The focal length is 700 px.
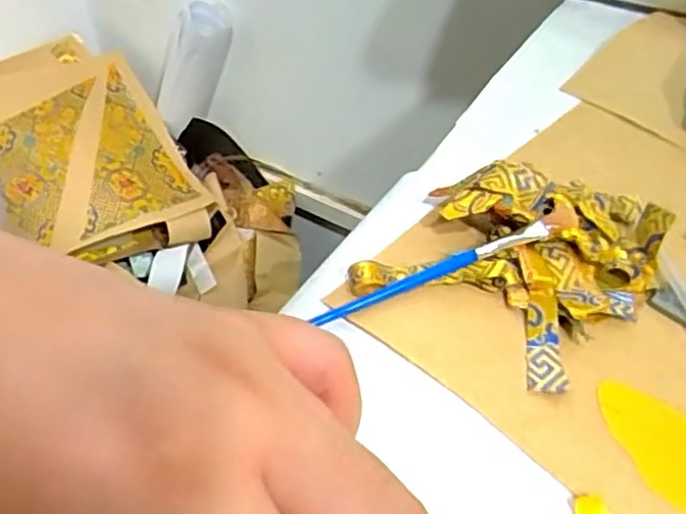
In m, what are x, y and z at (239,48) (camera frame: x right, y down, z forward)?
(-0.109, -0.219, 0.733)

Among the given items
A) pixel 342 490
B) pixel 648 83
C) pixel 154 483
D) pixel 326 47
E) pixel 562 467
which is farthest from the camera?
pixel 326 47

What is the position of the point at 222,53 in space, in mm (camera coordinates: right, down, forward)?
(-119, -200, 684)

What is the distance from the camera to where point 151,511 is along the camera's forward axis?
0.11 meters

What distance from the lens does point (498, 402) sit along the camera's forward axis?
22.2 centimetres

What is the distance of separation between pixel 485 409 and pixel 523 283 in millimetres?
54

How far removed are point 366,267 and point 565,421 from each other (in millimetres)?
81

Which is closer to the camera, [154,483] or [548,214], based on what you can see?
[154,483]

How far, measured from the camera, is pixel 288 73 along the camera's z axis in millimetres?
737

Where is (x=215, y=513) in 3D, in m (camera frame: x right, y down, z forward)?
(-0.021, 0.042, 0.113)

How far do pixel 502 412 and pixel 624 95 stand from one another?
0.20m

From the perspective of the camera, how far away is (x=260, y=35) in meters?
0.71

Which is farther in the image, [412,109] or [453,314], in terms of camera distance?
[412,109]

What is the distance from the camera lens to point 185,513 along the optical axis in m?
0.11

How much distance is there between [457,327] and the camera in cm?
24.3

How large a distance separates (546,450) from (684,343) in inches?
2.86

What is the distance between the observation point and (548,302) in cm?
24.8

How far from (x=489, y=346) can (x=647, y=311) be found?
0.212ft

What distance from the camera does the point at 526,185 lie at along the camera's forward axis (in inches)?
10.24

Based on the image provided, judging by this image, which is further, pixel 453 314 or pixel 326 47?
pixel 326 47

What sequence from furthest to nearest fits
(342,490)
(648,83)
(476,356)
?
1. (648,83)
2. (476,356)
3. (342,490)

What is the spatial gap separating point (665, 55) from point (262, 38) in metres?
0.44

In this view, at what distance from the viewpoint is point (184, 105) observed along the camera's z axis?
75.4 cm
